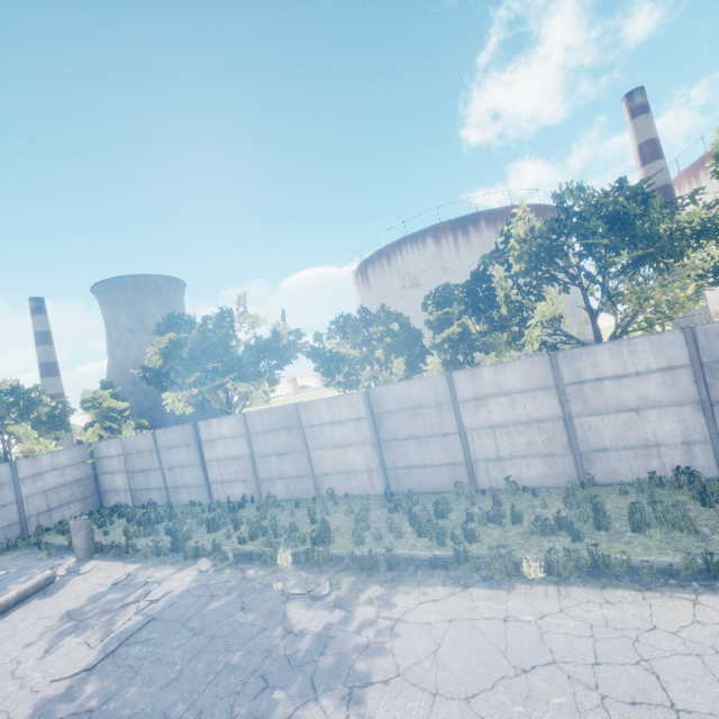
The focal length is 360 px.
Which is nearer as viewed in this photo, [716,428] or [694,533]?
[694,533]

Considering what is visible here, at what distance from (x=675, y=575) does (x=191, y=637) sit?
8.58 metres

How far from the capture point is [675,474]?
8719 mm

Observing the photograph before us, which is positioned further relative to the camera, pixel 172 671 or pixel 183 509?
pixel 183 509

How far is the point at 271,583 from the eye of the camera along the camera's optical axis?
27.2 feet

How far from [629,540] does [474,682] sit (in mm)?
4439

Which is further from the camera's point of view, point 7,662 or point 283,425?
point 283,425

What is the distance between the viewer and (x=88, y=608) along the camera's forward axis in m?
8.98

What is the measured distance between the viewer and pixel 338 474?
13.1m

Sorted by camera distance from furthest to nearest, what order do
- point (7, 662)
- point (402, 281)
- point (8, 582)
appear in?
point (402, 281), point (8, 582), point (7, 662)

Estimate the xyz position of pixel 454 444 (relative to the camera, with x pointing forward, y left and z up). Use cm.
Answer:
(1123, -297, -265)

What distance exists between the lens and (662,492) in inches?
337

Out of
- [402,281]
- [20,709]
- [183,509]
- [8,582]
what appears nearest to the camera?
[20,709]

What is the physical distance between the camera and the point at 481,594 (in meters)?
6.38

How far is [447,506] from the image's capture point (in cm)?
988

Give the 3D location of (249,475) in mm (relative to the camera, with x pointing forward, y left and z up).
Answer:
(15031, 4580, -4862)

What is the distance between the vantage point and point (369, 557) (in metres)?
7.88

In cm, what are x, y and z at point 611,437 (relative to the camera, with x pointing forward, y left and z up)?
(942, -661, -205)

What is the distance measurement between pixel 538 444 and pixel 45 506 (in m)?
22.5

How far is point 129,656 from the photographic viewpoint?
677 centimetres

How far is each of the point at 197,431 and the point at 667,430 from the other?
16.6 m

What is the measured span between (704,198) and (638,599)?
94906mm

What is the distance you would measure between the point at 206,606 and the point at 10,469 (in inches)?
624
